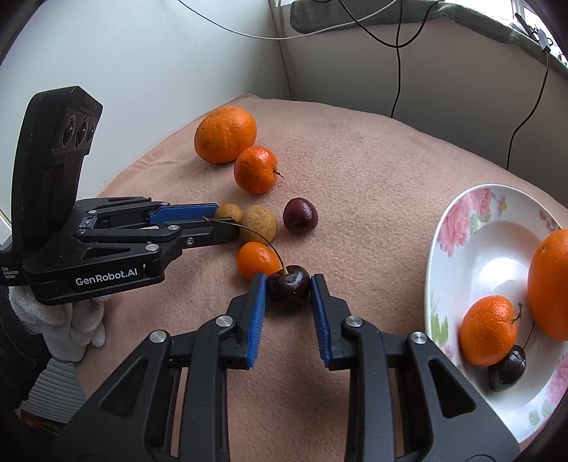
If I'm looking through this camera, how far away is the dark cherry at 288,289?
11.1 cm.
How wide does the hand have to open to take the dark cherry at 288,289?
2.4 cm.
